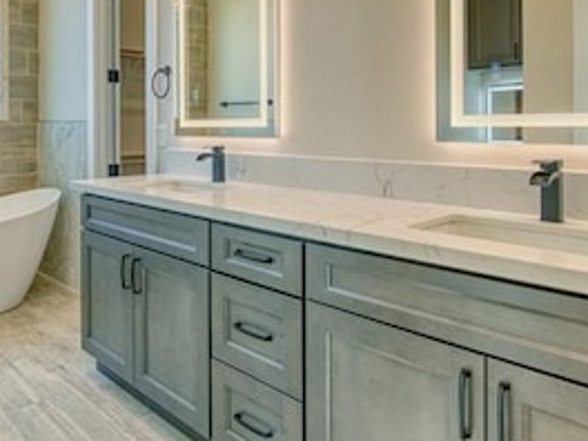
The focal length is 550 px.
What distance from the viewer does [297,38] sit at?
2.19 metres

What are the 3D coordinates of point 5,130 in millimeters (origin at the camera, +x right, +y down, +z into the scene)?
(-2131, -656, 3663)

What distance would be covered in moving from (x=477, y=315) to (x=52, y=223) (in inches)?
114

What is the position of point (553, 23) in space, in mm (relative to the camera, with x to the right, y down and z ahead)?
(725, -580, 1643)

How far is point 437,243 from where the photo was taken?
1.31 metres

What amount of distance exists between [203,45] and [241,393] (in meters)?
1.63

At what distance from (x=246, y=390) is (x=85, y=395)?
3.08 feet

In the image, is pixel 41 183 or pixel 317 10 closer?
pixel 317 10

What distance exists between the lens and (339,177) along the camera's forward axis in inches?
83.3

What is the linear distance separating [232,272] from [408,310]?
1.94ft

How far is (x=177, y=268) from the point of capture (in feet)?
6.39

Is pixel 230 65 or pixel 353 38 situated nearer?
pixel 353 38

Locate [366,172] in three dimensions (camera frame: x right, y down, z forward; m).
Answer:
(0.24, -0.19, 2.04)

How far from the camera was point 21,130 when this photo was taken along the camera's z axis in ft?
12.3

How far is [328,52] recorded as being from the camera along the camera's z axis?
2.09 metres

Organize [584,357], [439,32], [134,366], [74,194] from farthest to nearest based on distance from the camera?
[74,194], [134,366], [439,32], [584,357]

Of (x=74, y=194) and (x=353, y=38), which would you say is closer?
(x=353, y=38)

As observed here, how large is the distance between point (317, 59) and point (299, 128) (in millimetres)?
291

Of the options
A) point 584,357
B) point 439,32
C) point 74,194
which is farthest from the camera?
point 74,194

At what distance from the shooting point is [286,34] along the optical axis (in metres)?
2.22

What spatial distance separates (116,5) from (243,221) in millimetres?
2342

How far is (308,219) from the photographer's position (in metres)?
1.58

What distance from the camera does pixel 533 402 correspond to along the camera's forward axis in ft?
4.05
